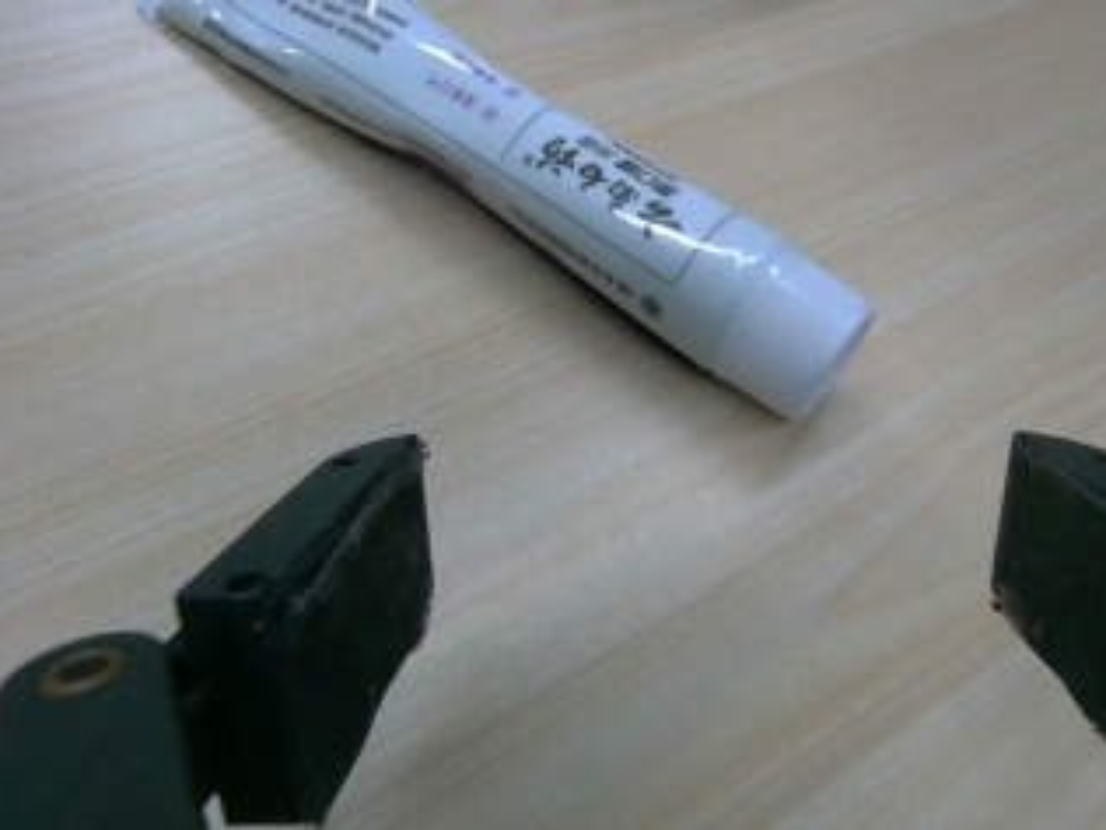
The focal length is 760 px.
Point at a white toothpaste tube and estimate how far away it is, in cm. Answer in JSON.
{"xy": [712, 281], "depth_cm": 13.7}
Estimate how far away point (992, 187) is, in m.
0.203
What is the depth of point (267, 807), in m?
0.065
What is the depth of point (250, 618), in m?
0.060
